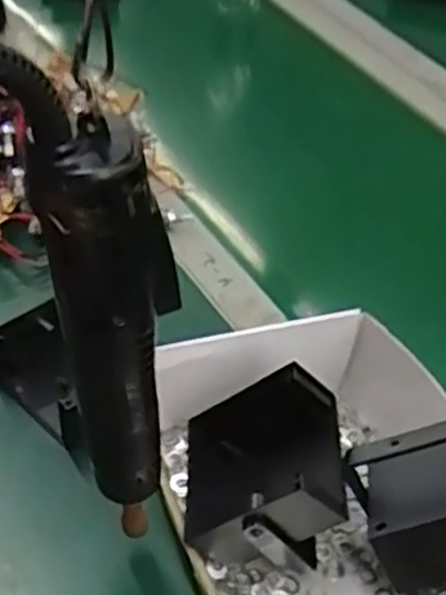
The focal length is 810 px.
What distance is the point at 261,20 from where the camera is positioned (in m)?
1.165

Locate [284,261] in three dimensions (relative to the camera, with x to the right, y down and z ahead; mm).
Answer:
(117, -65, 1607)

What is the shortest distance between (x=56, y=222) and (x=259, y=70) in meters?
1.070

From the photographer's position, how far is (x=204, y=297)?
0.607 metres

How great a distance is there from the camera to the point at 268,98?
134.6 centimetres

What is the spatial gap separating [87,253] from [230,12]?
37.29 inches

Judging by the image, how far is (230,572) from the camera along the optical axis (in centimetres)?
43.6

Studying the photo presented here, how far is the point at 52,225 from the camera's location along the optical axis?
0.852 feet

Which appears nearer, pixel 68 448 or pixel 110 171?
pixel 110 171

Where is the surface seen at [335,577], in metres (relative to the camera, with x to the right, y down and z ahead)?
(0.064, 0.159, 0.449)

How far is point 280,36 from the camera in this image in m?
1.207

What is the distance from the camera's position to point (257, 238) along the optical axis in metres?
1.636

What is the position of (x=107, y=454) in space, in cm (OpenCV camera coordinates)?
(-5.2, 7.1, 35.9)

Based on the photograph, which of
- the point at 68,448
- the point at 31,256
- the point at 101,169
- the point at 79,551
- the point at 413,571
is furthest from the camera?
the point at 31,256

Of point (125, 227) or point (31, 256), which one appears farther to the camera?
point (31, 256)

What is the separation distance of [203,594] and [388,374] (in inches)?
7.42

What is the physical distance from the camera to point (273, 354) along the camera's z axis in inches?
19.70

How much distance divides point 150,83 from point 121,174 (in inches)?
44.26

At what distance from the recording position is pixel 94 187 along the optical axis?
251mm

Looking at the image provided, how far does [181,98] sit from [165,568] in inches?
40.06

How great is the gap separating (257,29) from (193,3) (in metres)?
0.095

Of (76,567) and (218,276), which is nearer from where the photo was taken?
(76,567)

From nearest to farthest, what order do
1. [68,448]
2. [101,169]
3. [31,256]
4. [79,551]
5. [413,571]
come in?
[101,169], [413,571], [79,551], [68,448], [31,256]
